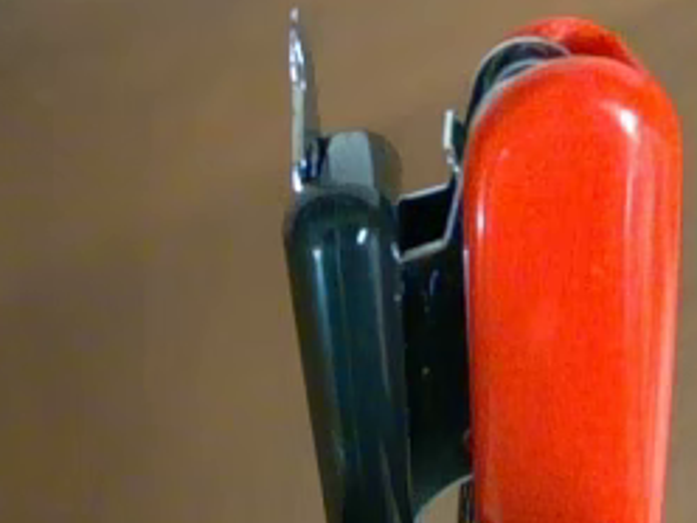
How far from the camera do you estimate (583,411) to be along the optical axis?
0.068 meters

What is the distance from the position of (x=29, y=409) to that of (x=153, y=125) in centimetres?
13.7

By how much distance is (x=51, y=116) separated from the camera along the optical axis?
0.435 metres

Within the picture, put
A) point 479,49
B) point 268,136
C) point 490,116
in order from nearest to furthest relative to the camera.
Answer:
1. point 490,116
2. point 479,49
3. point 268,136

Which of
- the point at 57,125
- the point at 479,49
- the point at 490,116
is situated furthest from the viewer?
the point at 57,125

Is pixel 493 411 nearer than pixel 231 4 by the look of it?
Yes

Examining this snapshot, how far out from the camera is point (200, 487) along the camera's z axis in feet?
1.309

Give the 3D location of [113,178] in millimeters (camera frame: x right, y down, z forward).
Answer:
(-100, -36, 422)

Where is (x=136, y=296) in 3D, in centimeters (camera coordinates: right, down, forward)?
(-8.9, 1.5, 41.5)

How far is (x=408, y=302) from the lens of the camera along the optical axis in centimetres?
7.6

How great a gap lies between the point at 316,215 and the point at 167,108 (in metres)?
0.358

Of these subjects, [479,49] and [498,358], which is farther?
[479,49]

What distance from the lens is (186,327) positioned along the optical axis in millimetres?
405

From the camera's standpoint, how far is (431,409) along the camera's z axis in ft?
0.258

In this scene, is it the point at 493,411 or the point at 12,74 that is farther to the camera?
the point at 12,74

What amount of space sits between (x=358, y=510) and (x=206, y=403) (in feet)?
1.087

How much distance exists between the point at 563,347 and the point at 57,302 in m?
0.389

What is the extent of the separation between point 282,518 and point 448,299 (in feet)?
1.076

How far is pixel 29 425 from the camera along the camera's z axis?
43.0 centimetres

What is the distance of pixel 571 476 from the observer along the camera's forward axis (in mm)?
70

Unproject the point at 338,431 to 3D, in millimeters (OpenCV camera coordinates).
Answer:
(-1, 14, 74)

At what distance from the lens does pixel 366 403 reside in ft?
0.239

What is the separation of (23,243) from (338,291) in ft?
1.288
